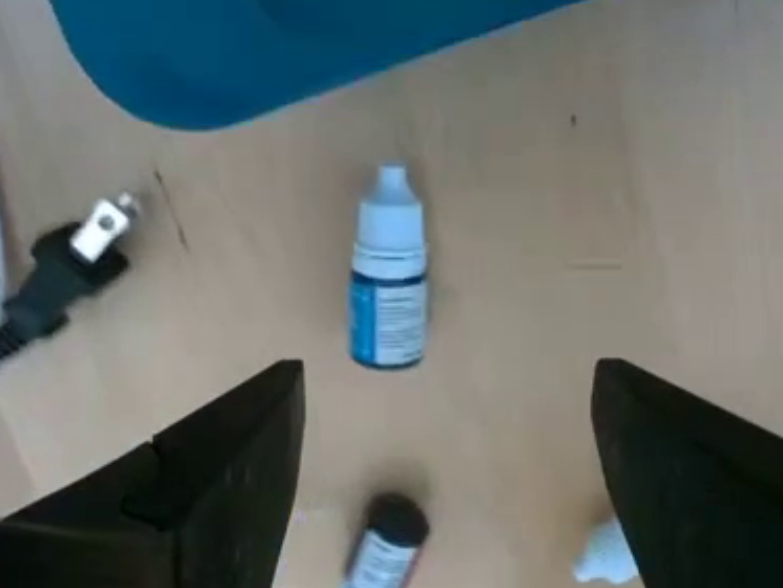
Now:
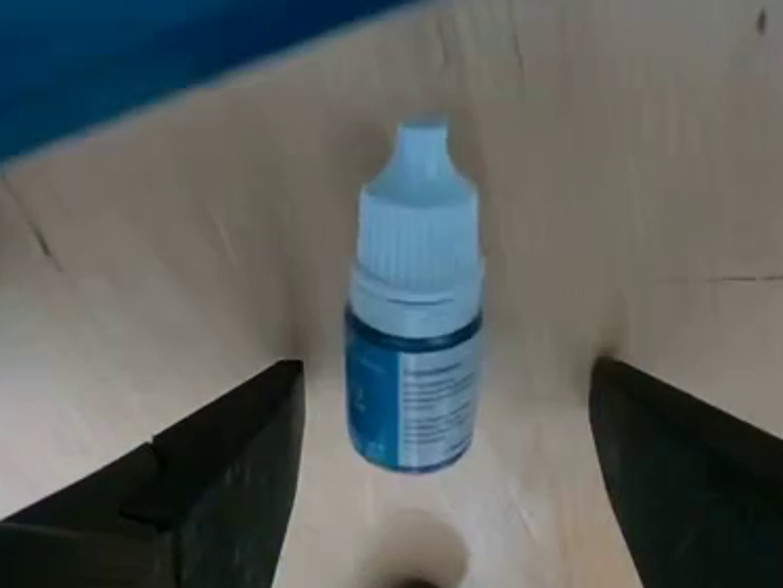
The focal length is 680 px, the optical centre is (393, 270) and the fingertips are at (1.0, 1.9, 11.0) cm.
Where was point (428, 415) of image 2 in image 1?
[392, 329]
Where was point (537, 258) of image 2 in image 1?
[466, 246]
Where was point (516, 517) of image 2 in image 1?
[458, 427]
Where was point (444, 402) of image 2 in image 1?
[402, 322]
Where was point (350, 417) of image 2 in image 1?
[350, 335]
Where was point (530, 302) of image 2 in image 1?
[465, 274]
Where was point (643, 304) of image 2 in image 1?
[532, 278]
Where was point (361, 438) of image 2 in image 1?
[355, 347]
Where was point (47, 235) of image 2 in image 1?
[185, 233]
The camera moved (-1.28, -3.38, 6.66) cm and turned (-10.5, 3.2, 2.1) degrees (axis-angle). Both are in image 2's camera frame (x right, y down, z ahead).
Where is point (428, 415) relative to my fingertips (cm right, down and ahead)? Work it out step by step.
Match in image 1: (392, 329)
Lens distortion: small
Corrected for the turn = (392, 329) rotated by (10.5, -3.2, -2.1) degrees = (354, 205)
Parallax in y = 205 - 415 = -210 px
Pixels from centre = 205 - 270 = -65 px
Depth = (focal length * move down - pixels from centre * move ahead) / parallax = (680 * (-3.38) - (-65) * 6.66) / (-210) = (-2298.4 - (-432.9)) / (-210) = -1865.5 / (-210) = 8.9 cm
Right of the camera = (x - centre x) * depth / focal length = (428 - 393) * 8.9 / 680 = 0.5 cm
Down from the camera = (y - centre y) * depth / focal length = (415 - 270) * 8.9 / 680 = 1.9 cm
Offset = (right, down, depth) - fingertips = (0.5, 1.9, 8.9) - (1.0, 1.9, 11.0) = (-0.5, 0.0, -2.1) cm
Between the fingers? yes
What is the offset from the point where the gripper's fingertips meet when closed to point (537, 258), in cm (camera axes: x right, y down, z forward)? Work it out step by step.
Match in image 1: (466, 246)
Lens distortion: small
Corrected for the turn = (466, 246) rotated by (10.5, -3.2, -2.1) degrees = (426, 117)
Parallax in y = 117 - 258 = -141 px
Pixels from centre = 117 - 270 = -153 px
Depth = (focal length * move down - pixels from centre * move ahead) / parallax = (680 * (-3.38) - (-153) * 6.66) / (-141) = (-2298.4 - (-1018.98)) / (-141) = -1279.42 / (-141) = 9.1 cm
Right of the camera = (x - centre x) * depth / focal length = (537 - 393) * 9.1 / 680 = 1.9 cm
Down from the camera = (y - centre y) * depth / focal length = (258 - 270) * 9.1 / 680 = -0.2 cm
Offset = (right, down, depth) - fingertips = (1.9, -0.2, 9.1) - (1.0, 1.9, 11.0) = (0.9, -2.1, -1.9) cm
Between the fingers? no
